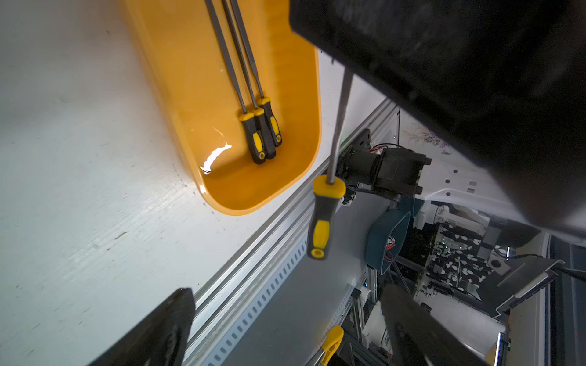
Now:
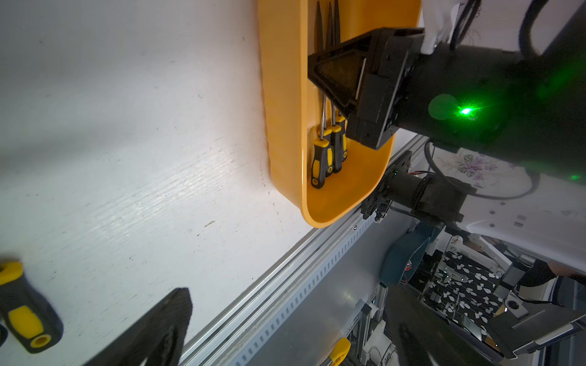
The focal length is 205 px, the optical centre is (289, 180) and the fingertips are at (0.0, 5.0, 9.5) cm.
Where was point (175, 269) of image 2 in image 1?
[88, 289]
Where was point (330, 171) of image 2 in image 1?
[262, 157]
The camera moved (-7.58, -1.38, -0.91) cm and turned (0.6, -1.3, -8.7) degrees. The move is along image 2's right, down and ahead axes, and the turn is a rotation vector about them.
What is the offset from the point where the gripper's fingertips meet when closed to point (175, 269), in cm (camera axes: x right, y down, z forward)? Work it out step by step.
Same point in image 1: (88, 289)
Lens distortion: small
Corrected for the turn = (88, 289) rotated by (-0.6, 1.3, 8.7) degrees = (82, 258)
Parallax in x = 82 - 175 = -93 px
Pixels from centre = 82 - 289 = -207 px
Depth = (focal length · move right - pixels from centre · move ahead) / parallax = (205 · (-7.58) - (-207) · (-0.91)) / (-93) = (-1553.9 - 188.37) / (-93) = -1742.27 / (-93) = 18.7 cm
Right of the camera ≈ -10.4 cm
Down from the camera ≈ 7.7 cm
Offset = (right, down, depth) - fingertips = (-10.4, 7.7, 18.7) - (0.0, 5.0, 9.5) = (-10.4, 2.7, 9.2) cm
If I closed now, would that point be between the fingertips? no
